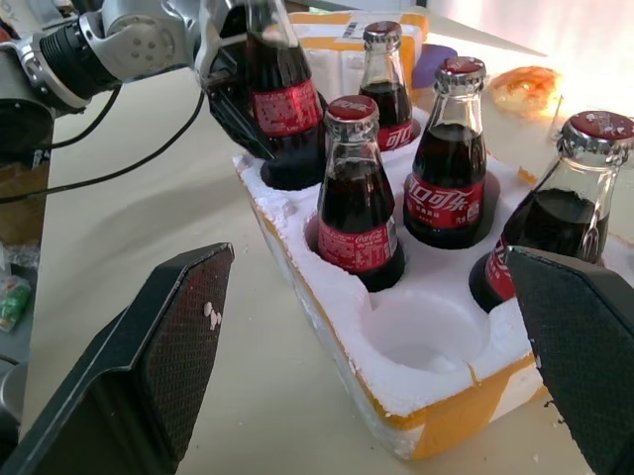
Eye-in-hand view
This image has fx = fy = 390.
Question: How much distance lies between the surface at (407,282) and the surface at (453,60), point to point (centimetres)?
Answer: roughly 14.2 centimetres

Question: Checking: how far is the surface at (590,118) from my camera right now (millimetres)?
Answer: roughly 174 millimetres

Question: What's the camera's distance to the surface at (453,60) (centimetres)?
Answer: roughly 22.9 centimetres

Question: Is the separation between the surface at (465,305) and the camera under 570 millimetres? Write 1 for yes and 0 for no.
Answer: 1

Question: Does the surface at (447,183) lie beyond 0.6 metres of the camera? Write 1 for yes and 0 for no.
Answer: 0

